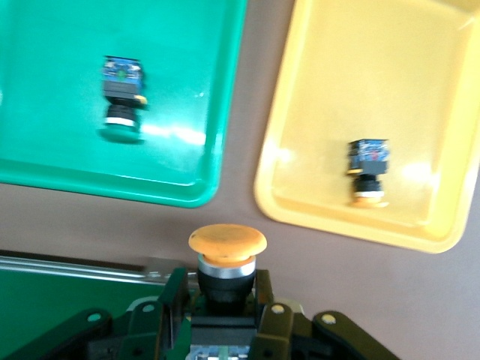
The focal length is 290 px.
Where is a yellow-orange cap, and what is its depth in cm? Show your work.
Location: (227, 245)
Edges: (190, 245), (266, 245)
Apparent size = 266 − 190 = 76 px
Physical size ≈ 3.8 cm
Distance from the camera = focal length × physical size ÷ apparent size = 290 × 3.8 ÷ 76 = 14.5 cm
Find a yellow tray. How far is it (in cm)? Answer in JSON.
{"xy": [373, 69], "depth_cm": 35.5}
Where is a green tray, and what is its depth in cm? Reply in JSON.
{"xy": [55, 41], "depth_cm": 29.8}
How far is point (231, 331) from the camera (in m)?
0.13
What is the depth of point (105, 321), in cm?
10.8
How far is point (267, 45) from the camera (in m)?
0.33
